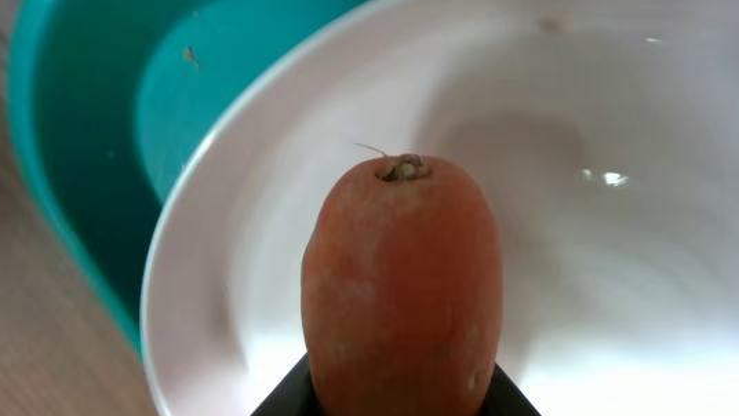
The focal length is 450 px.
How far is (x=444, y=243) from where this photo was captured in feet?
0.231

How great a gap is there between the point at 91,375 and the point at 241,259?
0.082 meters

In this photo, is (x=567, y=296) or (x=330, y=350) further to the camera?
(x=567, y=296)

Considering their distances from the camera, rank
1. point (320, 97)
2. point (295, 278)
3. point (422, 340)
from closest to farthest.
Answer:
point (422, 340)
point (320, 97)
point (295, 278)

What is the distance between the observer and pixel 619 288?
0.105 meters

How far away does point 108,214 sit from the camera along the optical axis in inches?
4.07

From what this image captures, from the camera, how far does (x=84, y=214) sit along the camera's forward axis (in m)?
0.100

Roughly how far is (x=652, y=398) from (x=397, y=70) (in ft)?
0.363

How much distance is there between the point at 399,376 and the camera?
68mm

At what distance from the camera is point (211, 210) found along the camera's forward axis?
0.327 feet

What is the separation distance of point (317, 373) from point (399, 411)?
0.055 feet

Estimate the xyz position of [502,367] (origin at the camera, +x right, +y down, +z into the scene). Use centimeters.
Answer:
(3.7, 4.4, 12.2)

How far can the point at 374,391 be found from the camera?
69 mm

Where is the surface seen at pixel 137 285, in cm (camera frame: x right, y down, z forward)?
(-5.4, 1.8, 10.8)

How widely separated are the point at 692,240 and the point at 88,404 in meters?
0.189

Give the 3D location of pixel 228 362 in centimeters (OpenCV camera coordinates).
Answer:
(-3.8, 4.2, 12.1)

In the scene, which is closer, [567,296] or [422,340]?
[422,340]

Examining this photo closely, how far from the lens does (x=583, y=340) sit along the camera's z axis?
0.114 metres

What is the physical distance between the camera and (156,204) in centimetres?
11.1

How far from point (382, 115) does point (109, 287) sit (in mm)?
73

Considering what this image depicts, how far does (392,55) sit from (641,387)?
0.356ft

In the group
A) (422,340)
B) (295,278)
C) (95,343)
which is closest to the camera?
(422,340)

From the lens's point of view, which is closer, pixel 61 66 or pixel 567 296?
pixel 61 66
